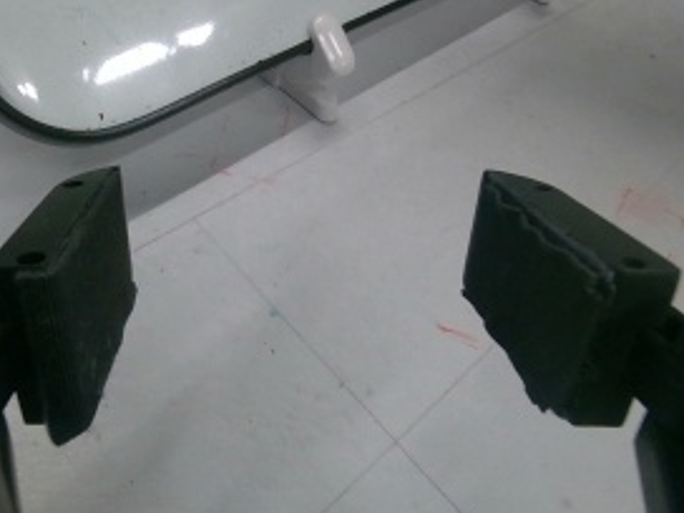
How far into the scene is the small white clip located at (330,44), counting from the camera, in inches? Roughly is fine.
~8 in
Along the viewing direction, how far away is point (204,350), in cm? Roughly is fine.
~15 cm
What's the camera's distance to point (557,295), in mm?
~90 mm
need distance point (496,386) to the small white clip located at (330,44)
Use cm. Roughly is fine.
~13 cm
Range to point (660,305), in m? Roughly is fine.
~0.08 m
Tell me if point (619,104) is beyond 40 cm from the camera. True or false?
false
